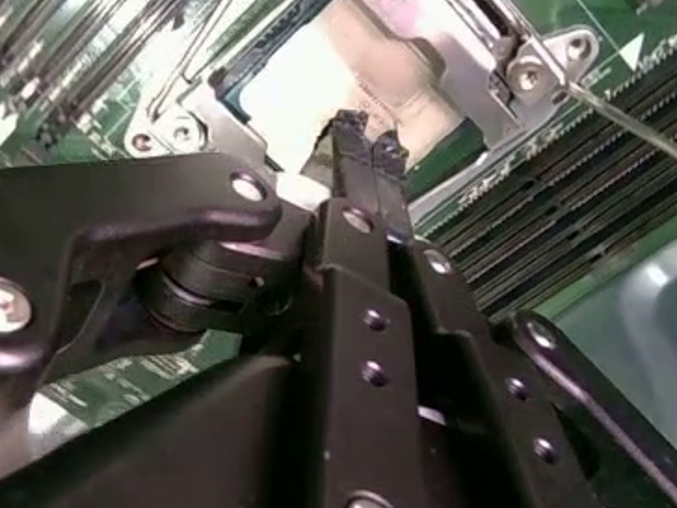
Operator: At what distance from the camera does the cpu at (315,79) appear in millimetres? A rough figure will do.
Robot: 169 millimeters
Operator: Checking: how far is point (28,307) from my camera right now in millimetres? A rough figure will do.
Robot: 71 millimeters
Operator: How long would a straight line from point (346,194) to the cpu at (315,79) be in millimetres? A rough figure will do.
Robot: 46 millimeters
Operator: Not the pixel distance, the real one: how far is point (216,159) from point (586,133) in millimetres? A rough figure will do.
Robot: 106 millimeters
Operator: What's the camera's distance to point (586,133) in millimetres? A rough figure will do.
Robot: 183 millimeters
